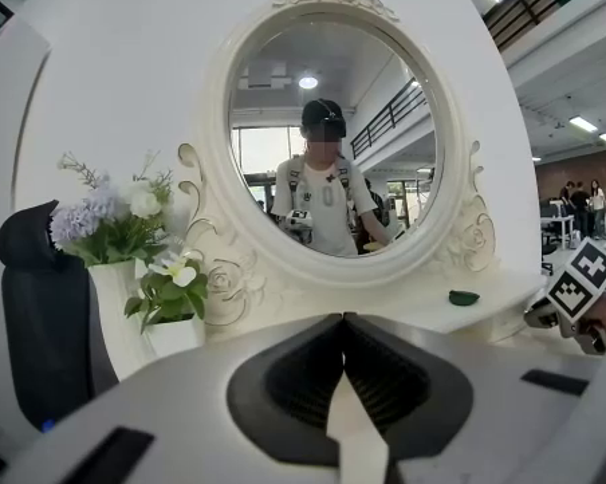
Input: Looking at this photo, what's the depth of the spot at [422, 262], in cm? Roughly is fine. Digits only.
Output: 34
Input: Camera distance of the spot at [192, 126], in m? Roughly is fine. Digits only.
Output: 0.29
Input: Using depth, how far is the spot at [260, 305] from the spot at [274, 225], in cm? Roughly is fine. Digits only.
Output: 13
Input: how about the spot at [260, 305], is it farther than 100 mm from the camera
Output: Yep
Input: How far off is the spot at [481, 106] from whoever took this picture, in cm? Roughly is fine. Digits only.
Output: 34
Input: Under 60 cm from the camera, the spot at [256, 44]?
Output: Yep
